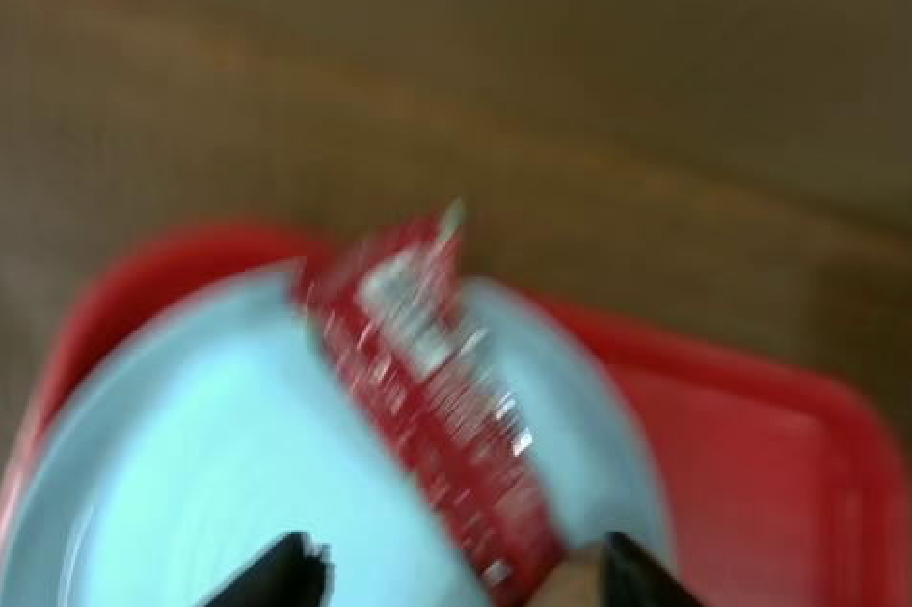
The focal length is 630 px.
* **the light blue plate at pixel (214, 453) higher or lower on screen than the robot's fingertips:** Higher.
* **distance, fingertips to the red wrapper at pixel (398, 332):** 9.2 centimetres.
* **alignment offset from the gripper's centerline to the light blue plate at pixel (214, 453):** Left 6.8 centimetres and down 3.1 centimetres.
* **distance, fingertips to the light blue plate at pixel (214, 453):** 10.3 centimetres.
